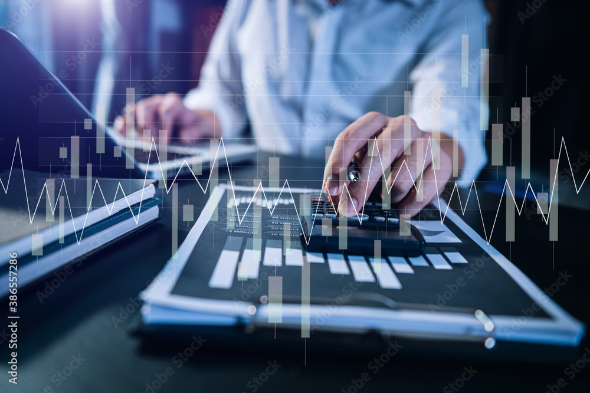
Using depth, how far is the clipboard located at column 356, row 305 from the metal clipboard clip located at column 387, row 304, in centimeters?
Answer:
1.6 cm
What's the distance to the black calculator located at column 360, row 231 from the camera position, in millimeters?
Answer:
297 mm
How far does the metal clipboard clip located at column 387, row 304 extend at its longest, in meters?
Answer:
0.127 m
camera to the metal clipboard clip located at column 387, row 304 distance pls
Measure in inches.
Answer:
8.4 in
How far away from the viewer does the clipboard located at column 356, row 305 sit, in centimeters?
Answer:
21.5 cm
